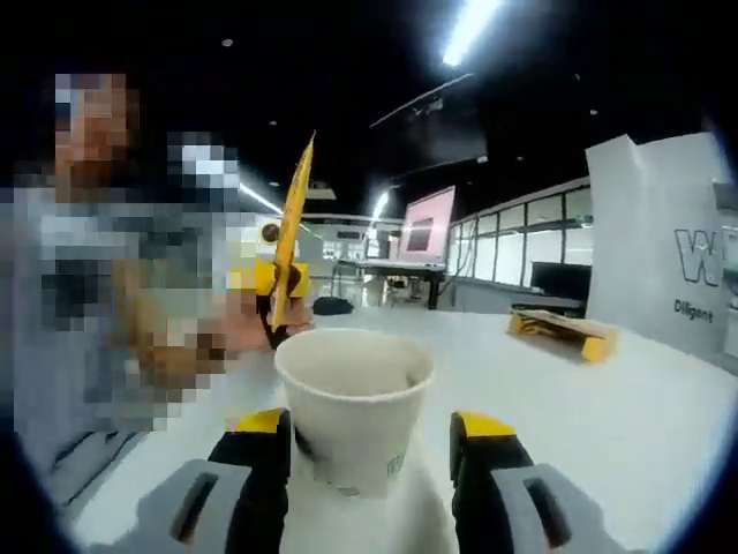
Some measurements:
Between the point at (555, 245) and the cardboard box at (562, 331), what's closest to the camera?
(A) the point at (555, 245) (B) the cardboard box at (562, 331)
B
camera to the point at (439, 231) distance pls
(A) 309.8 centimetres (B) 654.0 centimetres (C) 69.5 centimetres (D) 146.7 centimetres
C
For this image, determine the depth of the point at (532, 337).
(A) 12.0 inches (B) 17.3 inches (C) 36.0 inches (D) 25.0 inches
B
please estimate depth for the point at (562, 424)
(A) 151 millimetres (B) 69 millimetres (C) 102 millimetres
A
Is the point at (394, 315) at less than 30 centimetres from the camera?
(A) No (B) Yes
A
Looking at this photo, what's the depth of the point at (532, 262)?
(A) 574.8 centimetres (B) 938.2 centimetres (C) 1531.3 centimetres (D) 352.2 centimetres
D
